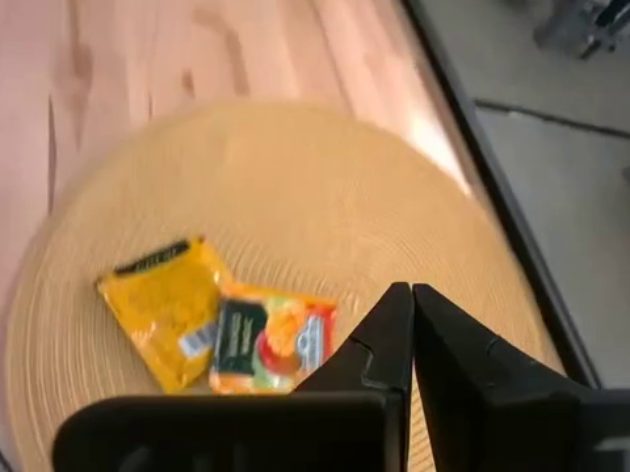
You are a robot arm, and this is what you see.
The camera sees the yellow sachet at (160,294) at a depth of 9.1 inches.
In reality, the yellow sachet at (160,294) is 2.4 inches wide.
